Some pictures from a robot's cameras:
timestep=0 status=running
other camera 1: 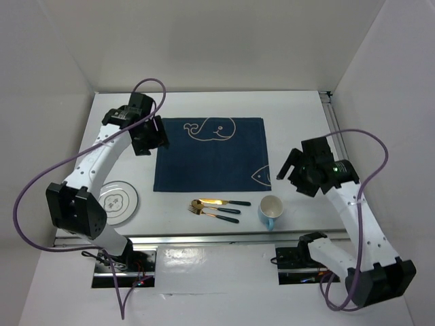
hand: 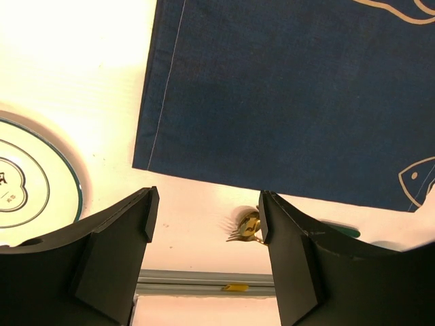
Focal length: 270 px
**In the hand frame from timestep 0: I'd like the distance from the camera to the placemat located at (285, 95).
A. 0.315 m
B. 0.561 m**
A. 0.315 m

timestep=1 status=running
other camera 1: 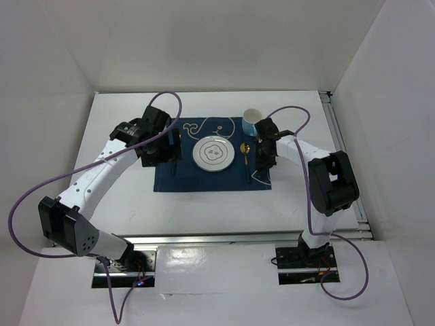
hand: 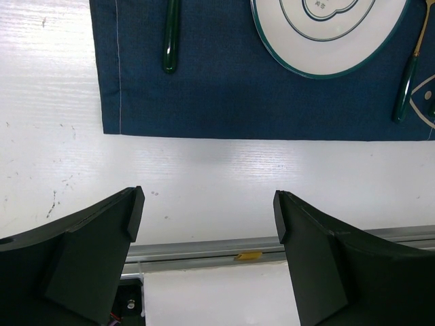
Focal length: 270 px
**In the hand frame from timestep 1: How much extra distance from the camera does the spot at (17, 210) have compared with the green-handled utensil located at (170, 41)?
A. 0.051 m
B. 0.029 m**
A. 0.051 m

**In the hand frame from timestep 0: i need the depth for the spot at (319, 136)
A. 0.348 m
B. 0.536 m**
A. 0.348 m

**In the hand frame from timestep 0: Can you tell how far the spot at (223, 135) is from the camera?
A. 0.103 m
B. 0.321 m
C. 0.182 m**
B. 0.321 m

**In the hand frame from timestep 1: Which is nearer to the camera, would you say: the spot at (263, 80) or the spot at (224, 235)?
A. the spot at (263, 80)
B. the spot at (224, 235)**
A. the spot at (263, 80)

